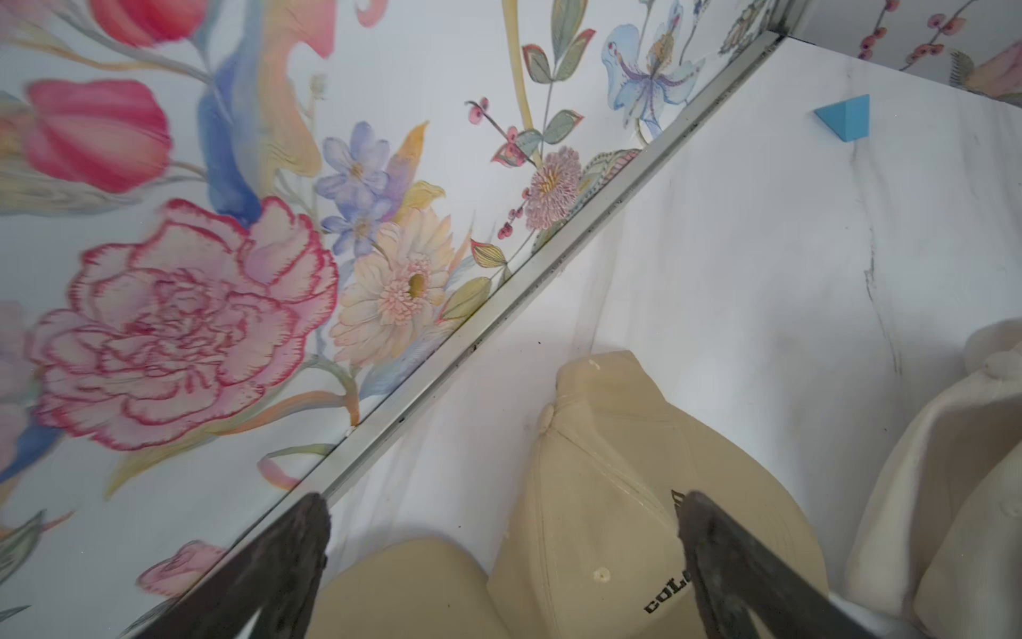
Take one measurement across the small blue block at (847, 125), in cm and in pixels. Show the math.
Real size ≈ 4.3 cm
Endpoints: (840, 101), (852, 141)
Apparent size = √((852 - 840)² + (141 - 101)²) = 42 px
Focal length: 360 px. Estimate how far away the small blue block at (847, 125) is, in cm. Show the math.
Depth = focal length · real size / apparent size = 360 · 4.3 / 42 = 36.9 cm
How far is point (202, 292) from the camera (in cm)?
18.4
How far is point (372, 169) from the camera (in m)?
0.217
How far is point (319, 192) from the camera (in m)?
0.201
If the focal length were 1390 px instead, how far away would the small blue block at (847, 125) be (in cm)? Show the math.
Depth = focal length · real size / apparent size = 1390 · 4.3 / 42 = 142.3 cm
